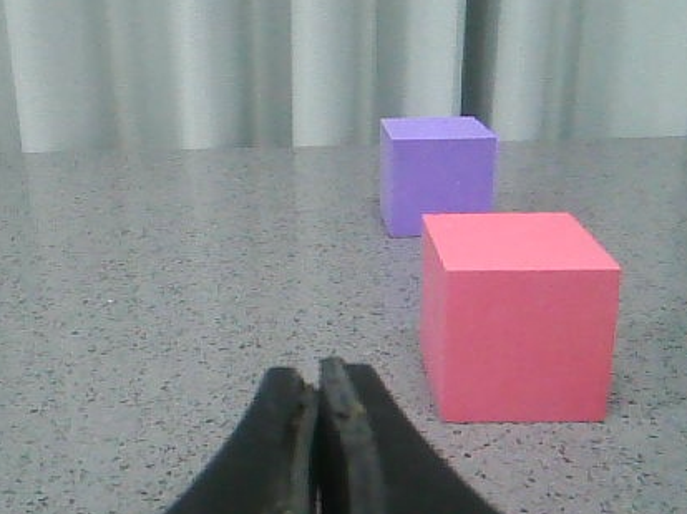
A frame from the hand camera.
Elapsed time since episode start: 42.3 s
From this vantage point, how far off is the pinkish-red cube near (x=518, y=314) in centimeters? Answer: 28.4
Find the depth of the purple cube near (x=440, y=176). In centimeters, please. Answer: 47.1
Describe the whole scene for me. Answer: Two plain cubes sit on a speckled grey surface, a pinkish-red one nearer the camera on the right and a purple one behind it. Dark gripper fingers poke in from the bottom edge. A pale, curtain-like backdrop with vertical folds runs along the back.
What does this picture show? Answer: A wrist-camera view of a dark gripper over a speckled grey surface with a purple cube and a pinkish-red cube on it.
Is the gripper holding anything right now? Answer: No, it's empty.
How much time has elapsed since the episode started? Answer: 42.3 s have elapsed since the episode started.
